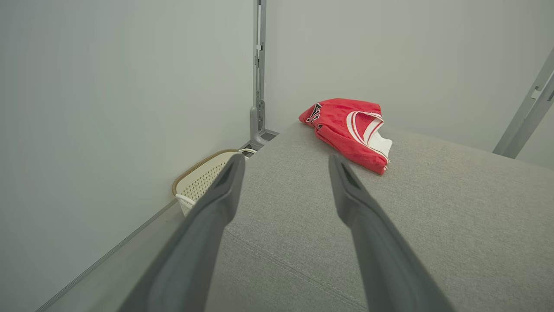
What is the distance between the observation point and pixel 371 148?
385 mm

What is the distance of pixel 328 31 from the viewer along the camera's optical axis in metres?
0.80

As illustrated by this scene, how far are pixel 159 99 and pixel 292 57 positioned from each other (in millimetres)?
590

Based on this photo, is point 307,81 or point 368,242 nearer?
point 368,242

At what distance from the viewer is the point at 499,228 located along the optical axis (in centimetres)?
27.6

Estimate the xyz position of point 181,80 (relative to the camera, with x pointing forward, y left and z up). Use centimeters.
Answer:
(58.1, 26.1, 19.0)

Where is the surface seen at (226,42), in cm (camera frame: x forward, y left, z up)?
(69.6, 16.5, 35.5)

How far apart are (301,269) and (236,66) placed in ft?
2.33

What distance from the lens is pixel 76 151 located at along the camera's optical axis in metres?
0.40

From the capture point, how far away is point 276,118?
3.563 feet

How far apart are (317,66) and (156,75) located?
61.4 centimetres

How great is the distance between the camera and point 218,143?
2.634ft

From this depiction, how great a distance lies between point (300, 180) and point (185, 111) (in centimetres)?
43.7

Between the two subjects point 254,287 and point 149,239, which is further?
point 149,239

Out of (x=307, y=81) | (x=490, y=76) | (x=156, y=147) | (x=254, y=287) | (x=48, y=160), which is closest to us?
(x=254, y=287)

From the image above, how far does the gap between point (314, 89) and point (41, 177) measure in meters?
0.88

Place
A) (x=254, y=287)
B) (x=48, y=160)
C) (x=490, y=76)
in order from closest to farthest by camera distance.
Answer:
(x=254, y=287) → (x=48, y=160) → (x=490, y=76)

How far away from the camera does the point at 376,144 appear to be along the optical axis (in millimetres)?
449

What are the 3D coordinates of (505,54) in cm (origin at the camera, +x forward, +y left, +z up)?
(58.9, -68.9, 28.4)

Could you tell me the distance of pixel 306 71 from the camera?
0.91 meters

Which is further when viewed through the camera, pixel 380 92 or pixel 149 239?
pixel 380 92

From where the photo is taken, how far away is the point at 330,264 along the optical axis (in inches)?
10.06

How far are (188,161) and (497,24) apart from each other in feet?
3.35
